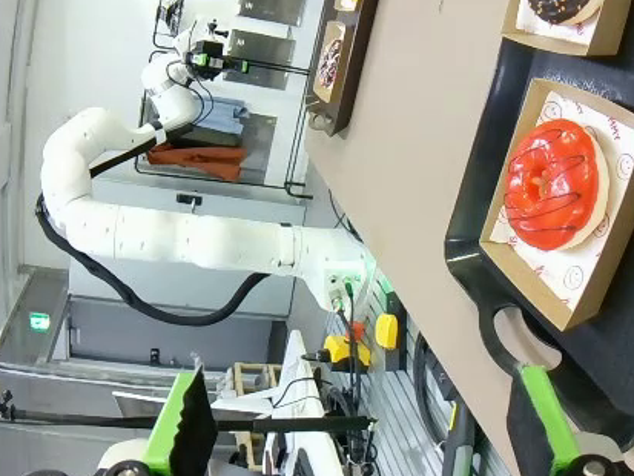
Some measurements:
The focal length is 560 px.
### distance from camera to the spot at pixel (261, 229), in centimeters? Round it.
About 116 centimeters

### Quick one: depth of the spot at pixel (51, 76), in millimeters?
About 4129 millimeters

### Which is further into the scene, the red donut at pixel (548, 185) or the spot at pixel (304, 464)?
The spot at pixel (304, 464)

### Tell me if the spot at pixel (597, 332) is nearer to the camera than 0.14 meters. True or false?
False

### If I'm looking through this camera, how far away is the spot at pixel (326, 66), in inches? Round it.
About 41 inches

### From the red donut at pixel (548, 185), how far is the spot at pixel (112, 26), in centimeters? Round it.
About 446 centimeters

